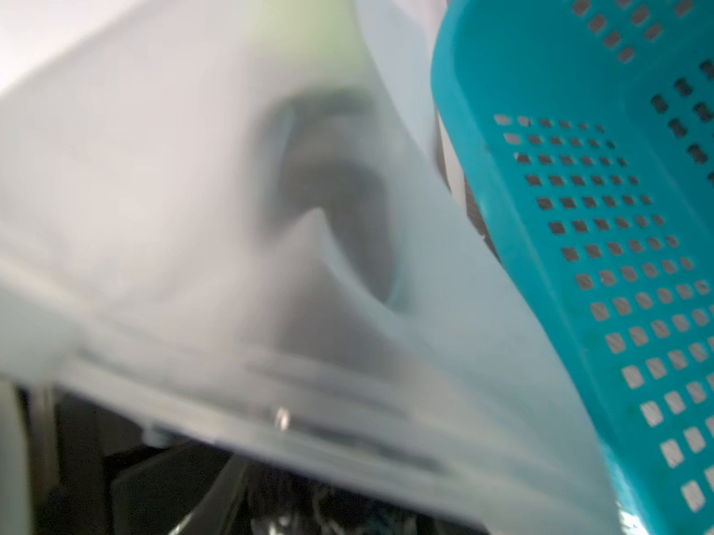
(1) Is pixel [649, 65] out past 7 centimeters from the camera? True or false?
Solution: True
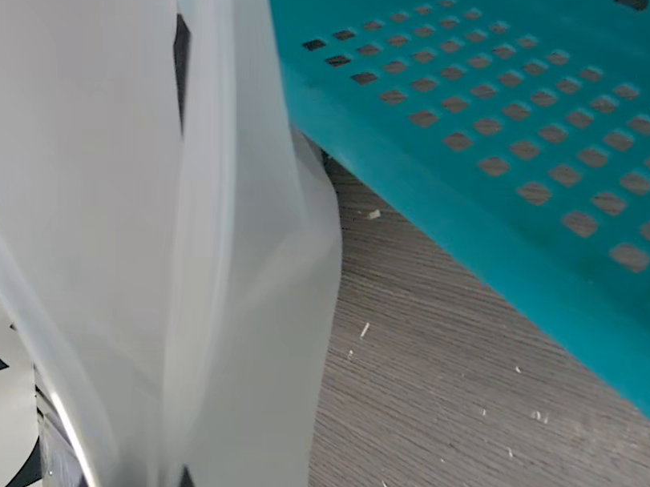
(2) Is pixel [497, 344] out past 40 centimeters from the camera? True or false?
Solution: False
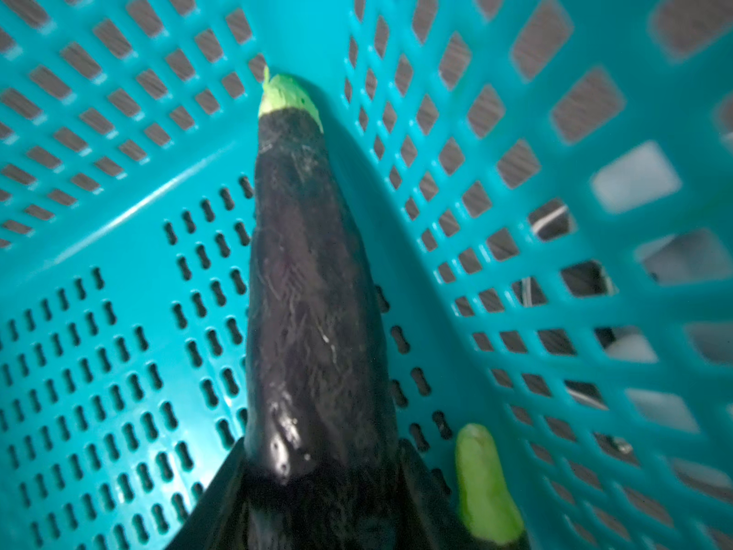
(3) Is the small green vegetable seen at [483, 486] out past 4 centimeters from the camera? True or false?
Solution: True
